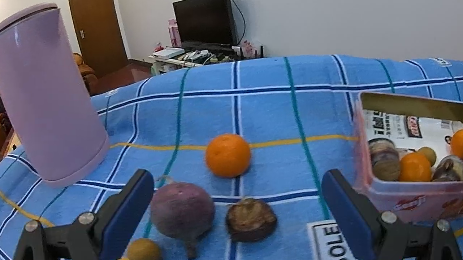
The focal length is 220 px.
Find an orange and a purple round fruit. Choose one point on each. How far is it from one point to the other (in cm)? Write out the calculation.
Orange: at (228, 155), depth ≈ 20.9 cm
Purple round fruit: at (182, 212), depth ≈ 14.1 cm
Offset in the image plane ≈ 4.1 cm
Depth offset = 20.9 − 14.1 = 6.8 cm
Distance = √(offset in the image plane² + depth offset²) = √(4.1² + 6.8²) = 7.9 cm
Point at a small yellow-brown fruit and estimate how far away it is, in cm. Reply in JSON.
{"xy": [145, 252], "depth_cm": 13.1}
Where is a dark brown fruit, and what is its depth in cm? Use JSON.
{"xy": [251, 220], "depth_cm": 15.1}
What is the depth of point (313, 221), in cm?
15.7
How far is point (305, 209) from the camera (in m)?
0.169
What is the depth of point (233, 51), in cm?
162.9
